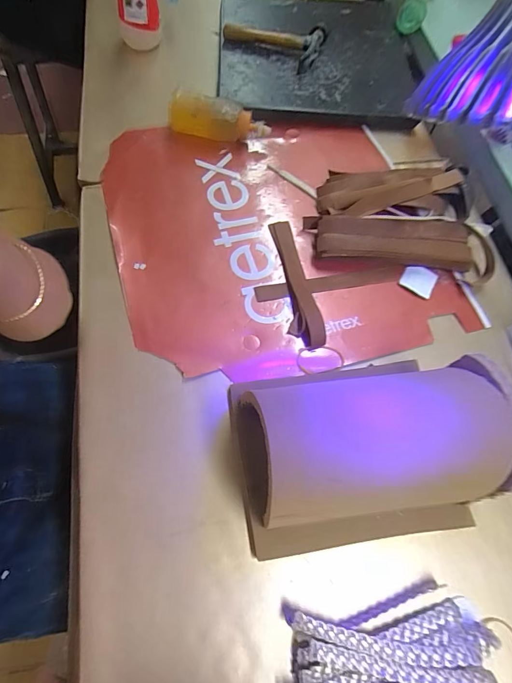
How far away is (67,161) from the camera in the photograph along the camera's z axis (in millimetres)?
1237

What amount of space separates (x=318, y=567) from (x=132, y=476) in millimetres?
189

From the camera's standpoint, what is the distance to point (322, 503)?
13.03 inches

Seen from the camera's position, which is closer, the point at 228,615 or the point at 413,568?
the point at 228,615

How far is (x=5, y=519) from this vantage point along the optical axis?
36.3cm

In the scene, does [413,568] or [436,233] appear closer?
[413,568]

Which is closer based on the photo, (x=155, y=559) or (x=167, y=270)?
(x=155, y=559)

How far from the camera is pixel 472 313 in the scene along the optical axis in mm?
457

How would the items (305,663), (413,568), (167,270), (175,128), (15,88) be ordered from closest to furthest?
1. (305,663)
2. (413,568)
3. (167,270)
4. (175,128)
5. (15,88)

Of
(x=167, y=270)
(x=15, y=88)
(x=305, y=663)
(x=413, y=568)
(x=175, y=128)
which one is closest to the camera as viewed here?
(x=305, y=663)

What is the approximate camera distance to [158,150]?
0.495 m

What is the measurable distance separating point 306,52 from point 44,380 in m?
0.621

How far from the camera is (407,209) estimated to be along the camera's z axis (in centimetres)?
48.3

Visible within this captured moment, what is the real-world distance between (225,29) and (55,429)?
678mm

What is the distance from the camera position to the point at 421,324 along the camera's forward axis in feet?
1.435

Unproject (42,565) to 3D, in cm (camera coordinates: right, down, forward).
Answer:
(-24.3, 25.4, 38.8)

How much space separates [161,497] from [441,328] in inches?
14.24

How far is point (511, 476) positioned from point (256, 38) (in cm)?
66.6

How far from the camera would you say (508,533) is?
0.365 meters

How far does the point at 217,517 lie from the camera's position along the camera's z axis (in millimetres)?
334

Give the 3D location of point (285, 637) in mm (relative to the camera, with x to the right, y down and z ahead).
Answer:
(24, 254, 314)

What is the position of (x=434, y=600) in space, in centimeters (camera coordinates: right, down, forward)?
(15.6, 23.0, 33.7)

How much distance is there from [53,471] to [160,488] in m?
0.184
